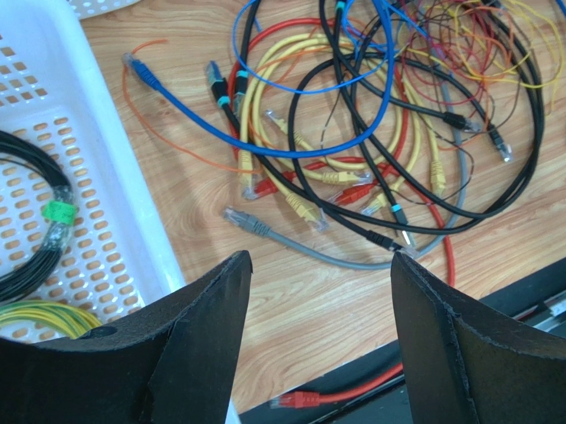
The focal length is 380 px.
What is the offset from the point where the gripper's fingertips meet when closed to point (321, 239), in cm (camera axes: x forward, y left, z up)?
(20.6, -2.1, -0.6)

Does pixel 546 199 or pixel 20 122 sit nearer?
pixel 20 122

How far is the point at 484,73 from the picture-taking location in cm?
40.9

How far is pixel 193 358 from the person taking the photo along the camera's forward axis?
8.5 cm

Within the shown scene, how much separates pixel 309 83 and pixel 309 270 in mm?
183

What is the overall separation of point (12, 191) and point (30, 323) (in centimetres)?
10.5

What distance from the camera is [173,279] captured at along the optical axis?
232mm

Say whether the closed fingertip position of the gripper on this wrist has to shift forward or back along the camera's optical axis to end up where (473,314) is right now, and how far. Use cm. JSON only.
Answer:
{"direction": "back", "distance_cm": 6.6}

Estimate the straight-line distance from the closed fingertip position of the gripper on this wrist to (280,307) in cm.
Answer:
20.3

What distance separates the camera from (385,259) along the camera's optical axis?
14.13 inches

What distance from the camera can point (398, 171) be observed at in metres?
0.35

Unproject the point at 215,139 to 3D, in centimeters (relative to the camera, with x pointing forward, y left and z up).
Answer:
(35.8, 6.0, 6.6)

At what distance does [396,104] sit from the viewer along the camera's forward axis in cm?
36.6

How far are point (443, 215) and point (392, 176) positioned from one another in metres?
0.07

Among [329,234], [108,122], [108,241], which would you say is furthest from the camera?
[329,234]

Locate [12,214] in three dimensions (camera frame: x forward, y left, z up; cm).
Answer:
(32.3, 21.2, -0.2)

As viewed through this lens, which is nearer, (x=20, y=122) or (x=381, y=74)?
(x=20, y=122)

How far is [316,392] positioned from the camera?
13.32 inches

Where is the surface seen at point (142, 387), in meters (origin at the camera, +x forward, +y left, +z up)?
(0.063, 0.022, -0.028)

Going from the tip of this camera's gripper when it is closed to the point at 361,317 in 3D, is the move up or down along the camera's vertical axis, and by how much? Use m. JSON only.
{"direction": "down", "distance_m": 0.077}

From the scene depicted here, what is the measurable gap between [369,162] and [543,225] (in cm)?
21.2

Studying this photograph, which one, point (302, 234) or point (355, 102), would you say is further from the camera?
point (355, 102)

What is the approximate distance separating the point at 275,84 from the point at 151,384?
0.32 m

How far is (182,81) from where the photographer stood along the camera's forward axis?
36.3cm

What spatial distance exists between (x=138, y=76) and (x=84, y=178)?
10.4 cm

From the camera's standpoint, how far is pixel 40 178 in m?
0.33

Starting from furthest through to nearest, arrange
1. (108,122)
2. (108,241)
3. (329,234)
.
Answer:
(329,234) → (108,241) → (108,122)
